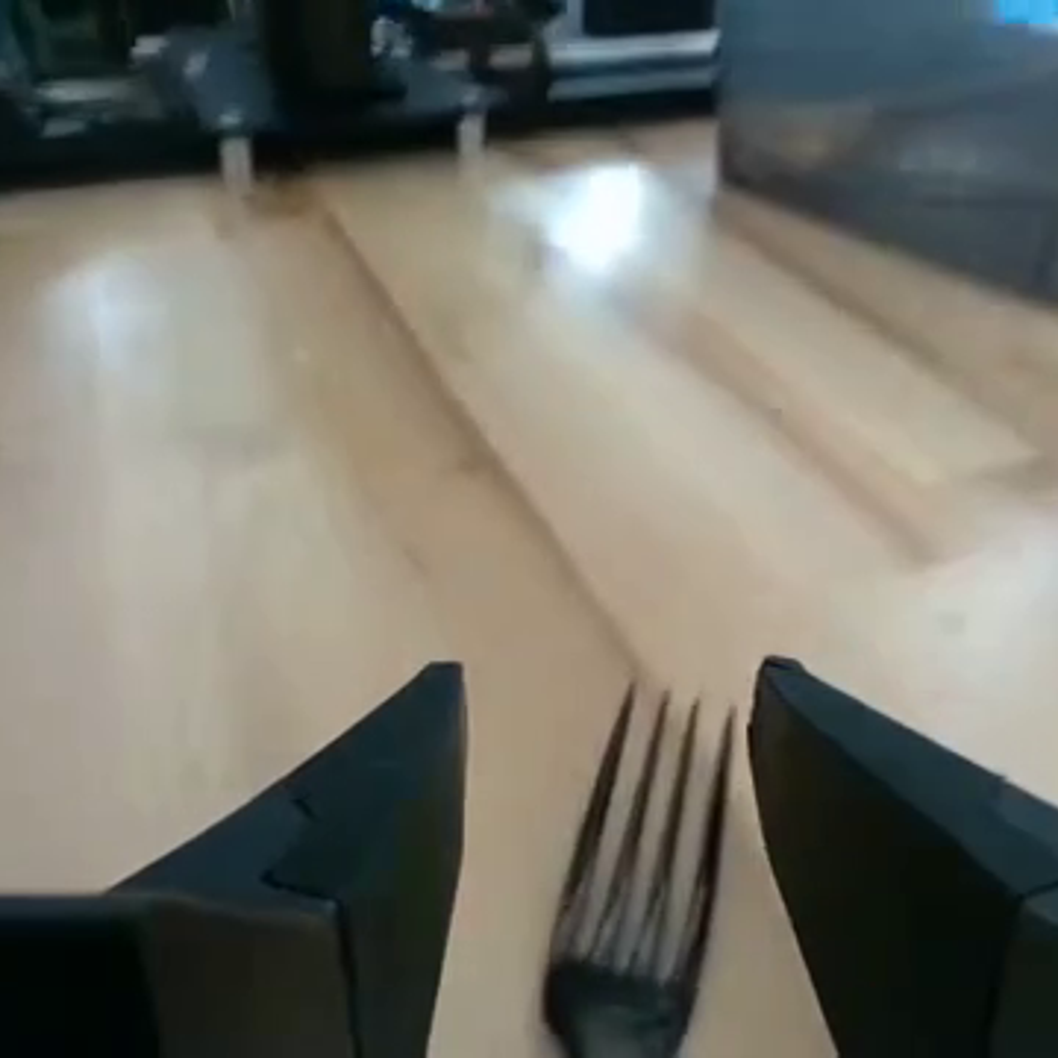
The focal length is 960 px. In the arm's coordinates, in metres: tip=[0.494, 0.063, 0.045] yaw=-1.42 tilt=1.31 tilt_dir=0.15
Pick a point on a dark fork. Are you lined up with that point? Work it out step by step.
Dark fork: pixel (630, 938)
Spot straight below the gripper: (603, 946)
Offset right in the image ≈ 0.004 m
Offset up in the image ≈ 0.001 m
Image right, in the arm's axes = (cos(yaw), sin(yaw)) = (cos(-1.42), sin(-1.42)) = (0.150, -0.989)
Image up, in the arm's axes = (-sin(yaw), cos(yaw)) = (0.989, 0.150)
Move = offset right × image right + offset up × image up = 0.004 × (0.150, -0.989) + 0.001 × (0.989, 0.150) = (0.002, -0.004) m
Goal = tip + move = (0.494, 0.063) + (0.002, -0.004) = (0.496, 0.059) m
Length of the move = √(0.002² + (-0.004)²) = 0.004 m
Lined up (within 0.02 m)? 0.004 < 0.02, so yes
